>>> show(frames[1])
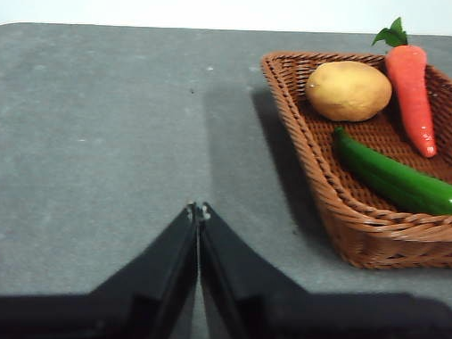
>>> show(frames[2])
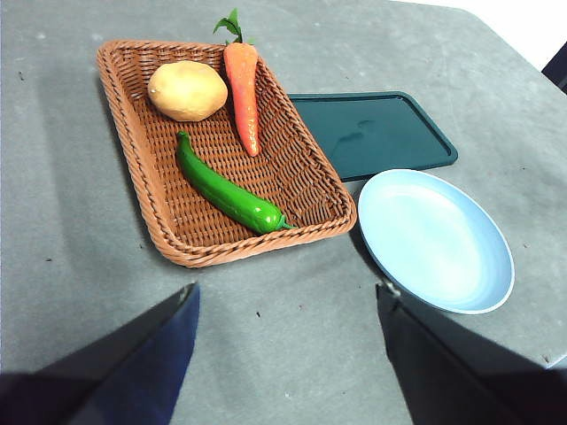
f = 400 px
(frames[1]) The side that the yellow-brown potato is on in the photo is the right.
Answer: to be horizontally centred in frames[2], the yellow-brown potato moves right.
